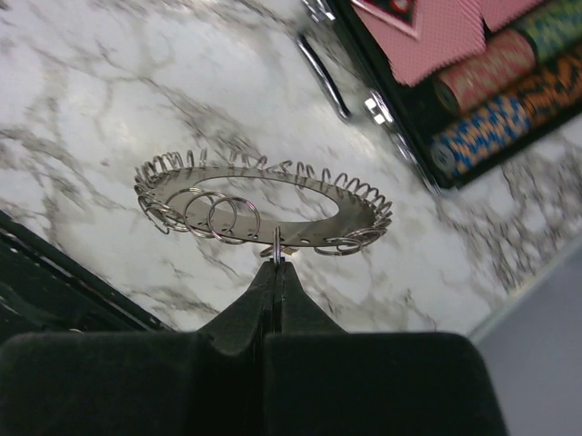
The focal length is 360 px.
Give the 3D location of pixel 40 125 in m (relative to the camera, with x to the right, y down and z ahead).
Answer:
(-0.240, -0.090, 0.335)

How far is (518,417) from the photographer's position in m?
0.347

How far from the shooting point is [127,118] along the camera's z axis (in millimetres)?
334

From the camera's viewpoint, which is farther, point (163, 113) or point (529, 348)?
point (529, 348)

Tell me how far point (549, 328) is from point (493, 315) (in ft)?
0.171

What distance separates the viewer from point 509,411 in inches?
13.93

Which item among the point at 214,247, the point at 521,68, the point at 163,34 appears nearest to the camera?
the point at 521,68

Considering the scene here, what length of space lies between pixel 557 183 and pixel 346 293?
0.240 m

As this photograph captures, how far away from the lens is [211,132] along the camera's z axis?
1.110 feet

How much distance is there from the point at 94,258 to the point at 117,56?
201mm

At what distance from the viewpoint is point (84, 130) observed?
33.6 centimetres

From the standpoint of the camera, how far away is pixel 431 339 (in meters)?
0.033

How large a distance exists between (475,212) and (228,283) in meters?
0.265

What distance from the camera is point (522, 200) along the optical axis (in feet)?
1.177

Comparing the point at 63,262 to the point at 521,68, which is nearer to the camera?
the point at 521,68

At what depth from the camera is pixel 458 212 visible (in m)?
0.361

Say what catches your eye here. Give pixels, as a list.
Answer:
- keyring (264, 204)

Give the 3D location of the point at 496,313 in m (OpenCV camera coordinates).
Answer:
(0.225, 0.104, 0.393)
